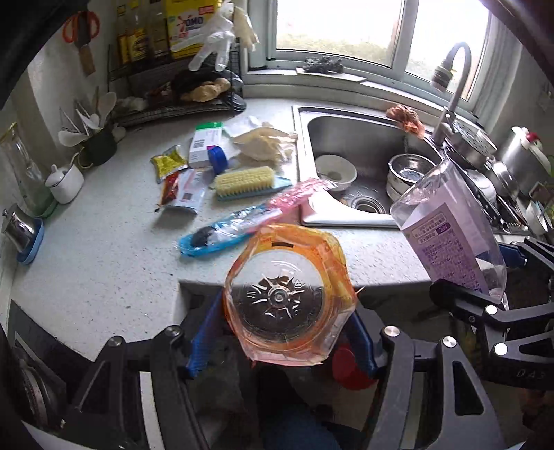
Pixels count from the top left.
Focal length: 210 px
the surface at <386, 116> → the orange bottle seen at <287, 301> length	69.3 centimetres
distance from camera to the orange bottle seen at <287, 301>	9.0 centimetres
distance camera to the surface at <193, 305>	26.2 centimetres
